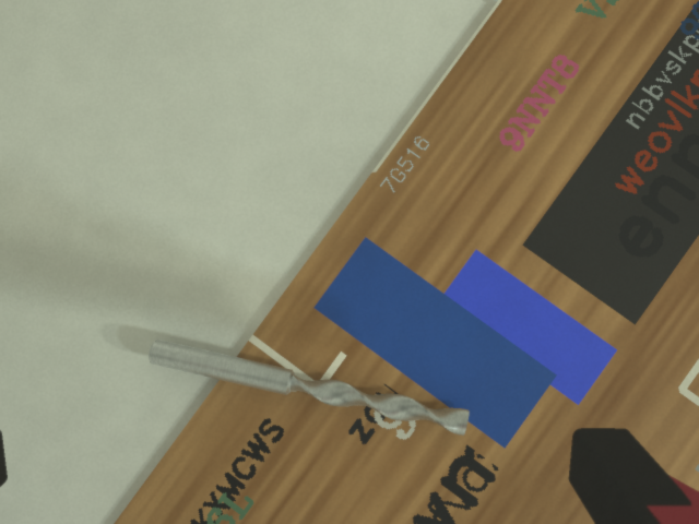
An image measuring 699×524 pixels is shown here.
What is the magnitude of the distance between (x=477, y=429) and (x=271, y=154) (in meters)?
0.08

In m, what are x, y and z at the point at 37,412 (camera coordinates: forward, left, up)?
(0.152, 0.074, -0.036)

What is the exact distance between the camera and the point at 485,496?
0.15 metres

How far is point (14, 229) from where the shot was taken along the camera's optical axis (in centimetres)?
15.6

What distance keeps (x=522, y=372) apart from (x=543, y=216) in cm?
3.7

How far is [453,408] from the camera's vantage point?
146 millimetres

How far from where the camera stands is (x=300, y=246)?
0.15m

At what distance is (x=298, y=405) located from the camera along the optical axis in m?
0.15

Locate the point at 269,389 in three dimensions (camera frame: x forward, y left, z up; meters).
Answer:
(0.144, 0.018, -0.029)

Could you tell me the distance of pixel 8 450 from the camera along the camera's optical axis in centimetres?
15.2

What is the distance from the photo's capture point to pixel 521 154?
0.15 m

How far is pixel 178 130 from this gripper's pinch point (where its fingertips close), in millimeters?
86

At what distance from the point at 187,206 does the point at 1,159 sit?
4.8cm

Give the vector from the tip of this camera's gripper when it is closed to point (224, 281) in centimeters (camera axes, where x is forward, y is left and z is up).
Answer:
(4.3, 1.9, 2.9)

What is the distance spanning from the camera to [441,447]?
0.15 metres

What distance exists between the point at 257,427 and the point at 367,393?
2.7 centimetres

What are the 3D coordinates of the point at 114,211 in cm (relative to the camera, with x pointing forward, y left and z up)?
(15.5, 5.7, 1.2)

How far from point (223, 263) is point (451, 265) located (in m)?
0.05

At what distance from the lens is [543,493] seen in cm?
14.6

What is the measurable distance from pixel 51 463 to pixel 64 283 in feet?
0.14
